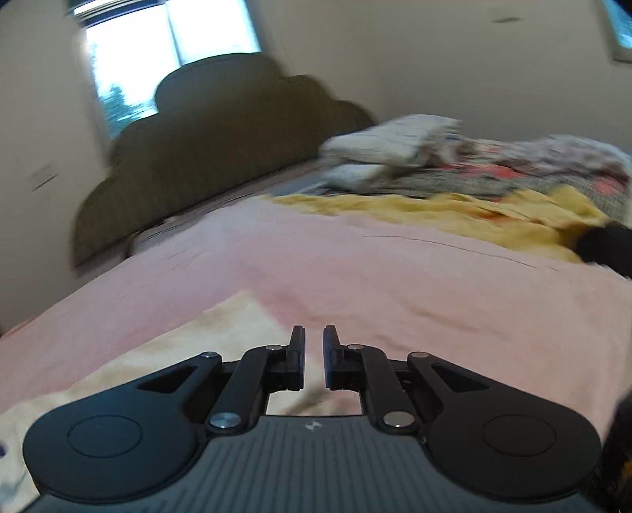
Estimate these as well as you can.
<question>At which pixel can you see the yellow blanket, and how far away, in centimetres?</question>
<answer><454, 216>, 46 cm</answer>
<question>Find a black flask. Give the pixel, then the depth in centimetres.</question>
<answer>There isn't a black flask in this view.</answer>
